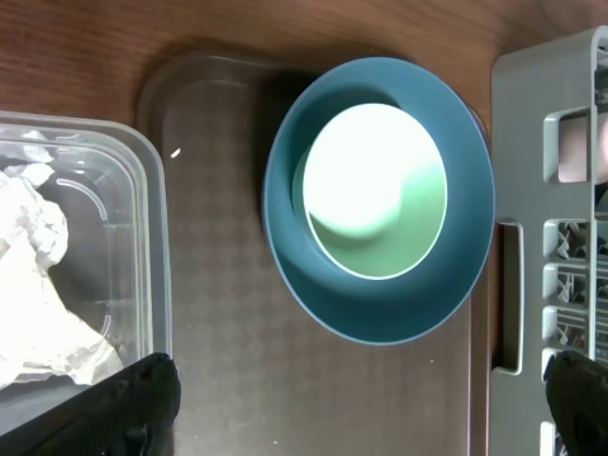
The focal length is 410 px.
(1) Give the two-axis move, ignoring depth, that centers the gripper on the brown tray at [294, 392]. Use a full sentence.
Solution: The in-plane displacement between the gripper axis and the brown tray at [294, 392] amounts to 2 inches to the left and 7 inches down.
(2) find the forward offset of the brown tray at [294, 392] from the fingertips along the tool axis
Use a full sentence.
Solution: In the gripper's forward direction, the gap from the tips to the brown tray at [294, 392] measures 6 inches.
